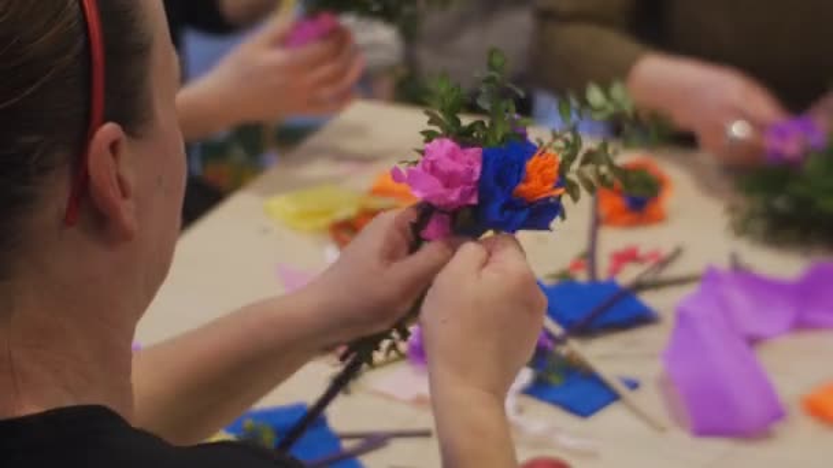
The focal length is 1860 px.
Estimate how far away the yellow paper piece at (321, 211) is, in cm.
152.5
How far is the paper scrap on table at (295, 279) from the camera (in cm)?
142.6
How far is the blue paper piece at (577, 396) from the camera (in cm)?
127.1
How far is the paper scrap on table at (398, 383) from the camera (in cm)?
128.2
